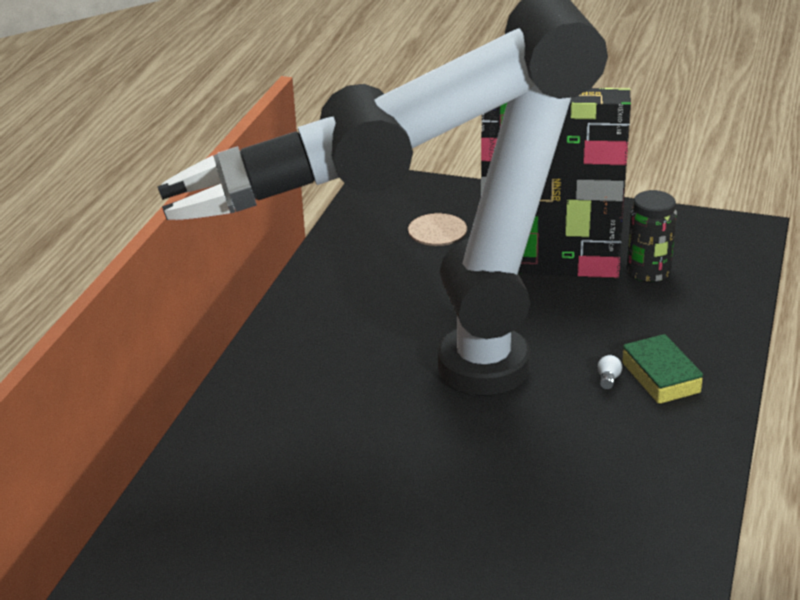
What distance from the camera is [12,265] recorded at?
317.7 centimetres

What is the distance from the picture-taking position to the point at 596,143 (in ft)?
5.98

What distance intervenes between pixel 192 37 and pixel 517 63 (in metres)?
2.96

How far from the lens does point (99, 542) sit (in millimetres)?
1519

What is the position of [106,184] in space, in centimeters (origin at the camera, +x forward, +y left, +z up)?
(349.5, 76.3, 30.0)

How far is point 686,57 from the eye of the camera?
4.04 metres

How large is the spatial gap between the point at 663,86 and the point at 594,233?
2105 millimetres

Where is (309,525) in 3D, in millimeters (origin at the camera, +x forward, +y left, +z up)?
(1532, 103, -257)

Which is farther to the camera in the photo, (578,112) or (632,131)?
(632,131)

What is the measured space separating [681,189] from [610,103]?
64.92 inches

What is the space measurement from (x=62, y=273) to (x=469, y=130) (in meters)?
1.19

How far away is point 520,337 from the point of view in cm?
176.4

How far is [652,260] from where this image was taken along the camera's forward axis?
6.229 ft

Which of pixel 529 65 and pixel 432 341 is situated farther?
pixel 432 341

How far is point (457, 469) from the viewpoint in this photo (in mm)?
1604

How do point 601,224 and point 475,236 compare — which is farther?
point 601,224

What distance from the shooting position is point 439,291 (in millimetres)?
1923
